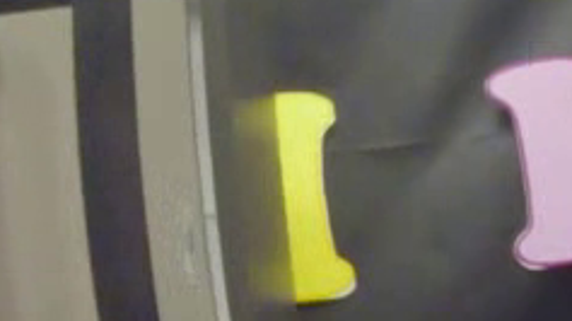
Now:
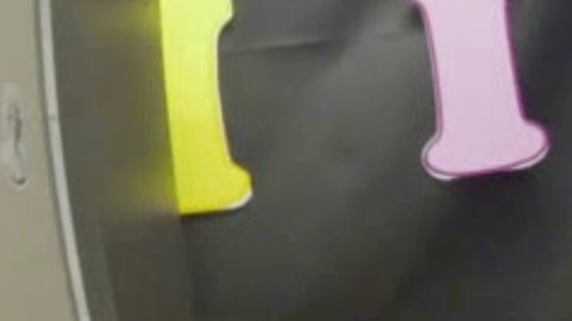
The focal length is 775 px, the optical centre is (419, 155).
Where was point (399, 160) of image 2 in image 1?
[493, 252]
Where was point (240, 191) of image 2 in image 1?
[346, 282]
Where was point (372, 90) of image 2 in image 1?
[466, 188]
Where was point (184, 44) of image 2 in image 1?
[296, 146]
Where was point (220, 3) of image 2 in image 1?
[324, 108]
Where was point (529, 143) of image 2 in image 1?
out of view
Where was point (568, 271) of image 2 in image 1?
out of view
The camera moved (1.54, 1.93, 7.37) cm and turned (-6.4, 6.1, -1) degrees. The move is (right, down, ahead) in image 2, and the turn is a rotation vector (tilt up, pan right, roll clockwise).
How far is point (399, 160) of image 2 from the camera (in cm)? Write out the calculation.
In image 1: (493, 252)
Lens distortion: too large to triangulate
Depth by eye ≈ 96.4 cm
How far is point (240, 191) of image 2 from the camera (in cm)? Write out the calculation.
In image 1: (346, 282)
Lens distortion: too large to triangulate
Depth by eye ≈ 92.6 cm
